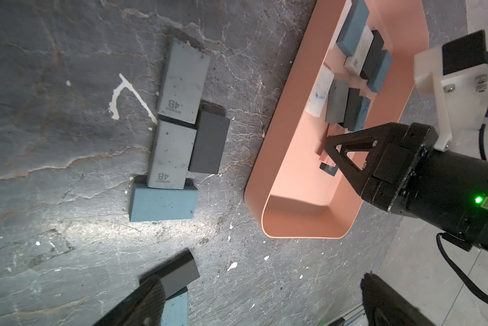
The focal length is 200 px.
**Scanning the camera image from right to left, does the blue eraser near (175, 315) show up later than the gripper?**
Yes

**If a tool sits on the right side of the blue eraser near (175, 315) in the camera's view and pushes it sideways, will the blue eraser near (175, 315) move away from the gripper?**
Yes

